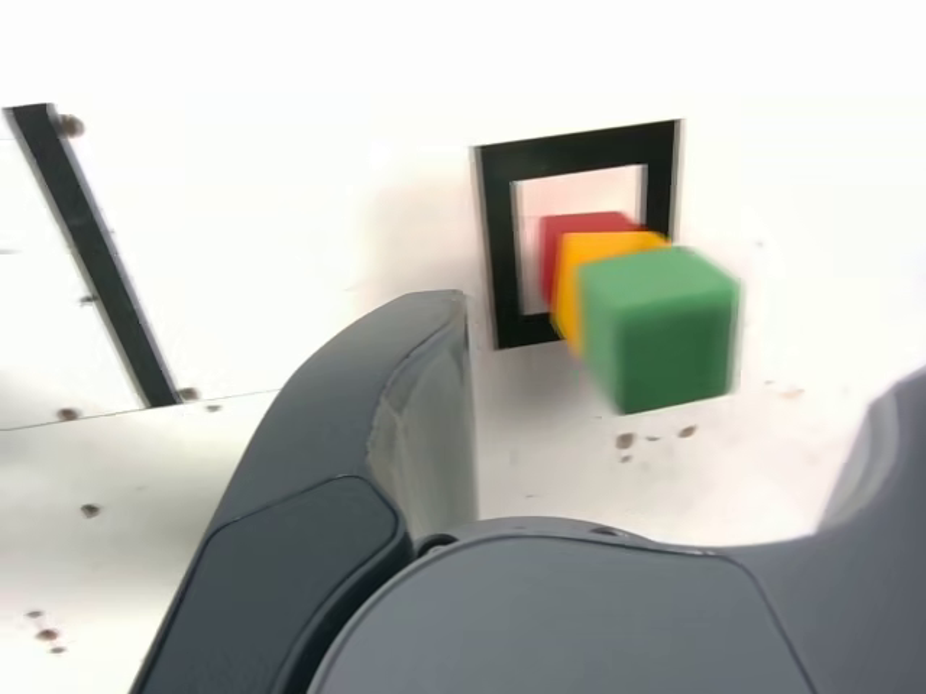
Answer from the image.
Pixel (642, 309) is 110 millimetres above the table.
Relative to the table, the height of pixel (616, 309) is 108 millimetres.
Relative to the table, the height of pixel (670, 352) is 111 millimetres.
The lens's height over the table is 266 millimetres.
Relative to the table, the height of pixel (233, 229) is 0 millimetres.
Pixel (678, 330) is 111 millimetres above the table.
